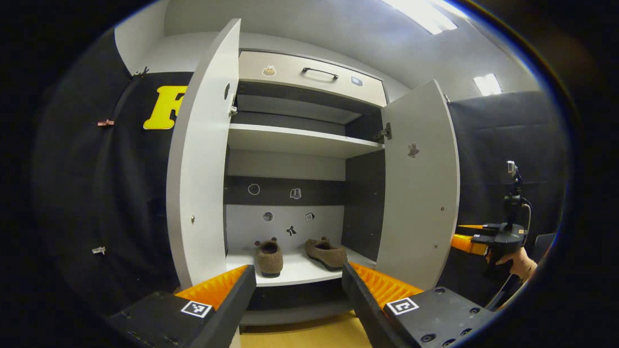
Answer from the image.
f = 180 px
Prompt: Point <336, 57> or point <412, 147>, which one's closer?
Response: point <412, 147>

Prompt: Farther one, point <331, 117> or point <282, 47>?
Response: point <282, 47>

Prompt: How far back from the lens is point <204, 294>?
Response: 3.0 inches

Prompt: how far apart point <204, 294> and point <412, 147>
Response: 22.2 inches

Prompt: Pick the farther one: point <170, 218> or point <163, 236>.
Response: point <163, 236>

